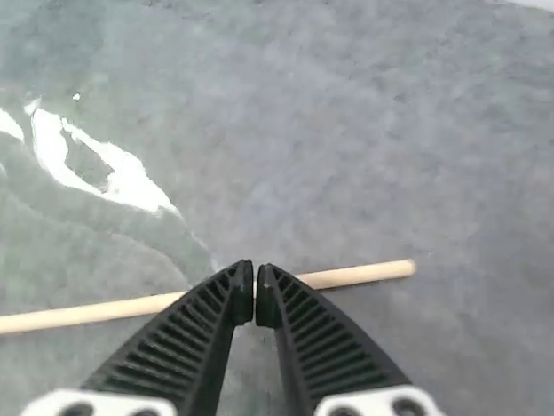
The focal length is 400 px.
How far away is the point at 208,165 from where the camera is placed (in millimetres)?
188

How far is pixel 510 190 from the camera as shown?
16.8 centimetres

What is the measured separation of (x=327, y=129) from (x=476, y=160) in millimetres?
66

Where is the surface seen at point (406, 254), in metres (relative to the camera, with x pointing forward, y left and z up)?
(0.161, -0.051, -0.019)

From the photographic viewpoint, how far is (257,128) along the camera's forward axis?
0.636ft

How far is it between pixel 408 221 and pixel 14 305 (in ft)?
0.549

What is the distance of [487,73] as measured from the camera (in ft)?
0.633

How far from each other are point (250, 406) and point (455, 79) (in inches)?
6.67

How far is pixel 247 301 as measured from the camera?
0.394 ft

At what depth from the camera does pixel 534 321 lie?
0.479 feet

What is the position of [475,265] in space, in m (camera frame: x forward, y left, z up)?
(0.157, -0.076, -0.022)

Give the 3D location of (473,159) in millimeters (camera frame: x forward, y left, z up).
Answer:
(176, -85, 21)

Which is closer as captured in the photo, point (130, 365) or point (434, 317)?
point (130, 365)

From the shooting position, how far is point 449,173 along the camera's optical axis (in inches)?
6.86

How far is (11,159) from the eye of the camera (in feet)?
0.654

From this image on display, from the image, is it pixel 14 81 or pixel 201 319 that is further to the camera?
pixel 14 81

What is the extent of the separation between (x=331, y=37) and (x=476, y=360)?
164mm

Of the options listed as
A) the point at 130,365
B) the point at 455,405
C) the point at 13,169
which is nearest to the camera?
the point at 130,365

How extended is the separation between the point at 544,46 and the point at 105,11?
0.780 feet

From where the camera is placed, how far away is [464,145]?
0.179 metres

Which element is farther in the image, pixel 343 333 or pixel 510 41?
pixel 510 41

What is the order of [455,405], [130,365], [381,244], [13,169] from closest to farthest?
[130,365]
[455,405]
[381,244]
[13,169]

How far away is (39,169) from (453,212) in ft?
0.627
